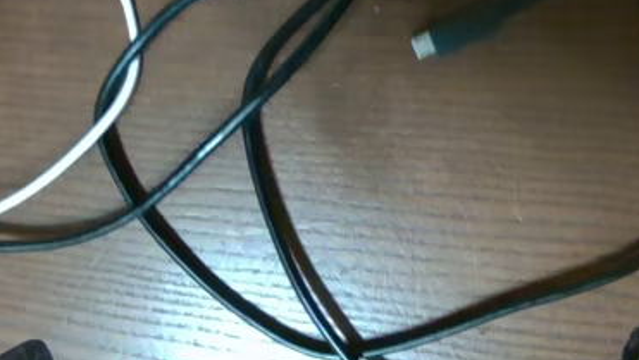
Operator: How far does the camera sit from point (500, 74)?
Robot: That's 17.9 cm.
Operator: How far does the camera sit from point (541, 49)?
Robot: That's 17.6 cm.
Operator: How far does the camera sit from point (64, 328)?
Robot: That's 20.9 cm.
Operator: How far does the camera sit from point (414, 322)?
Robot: That's 19.1 cm.
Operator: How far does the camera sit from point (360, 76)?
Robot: That's 18.4 cm.
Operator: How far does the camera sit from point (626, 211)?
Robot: That's 17.8 cm.
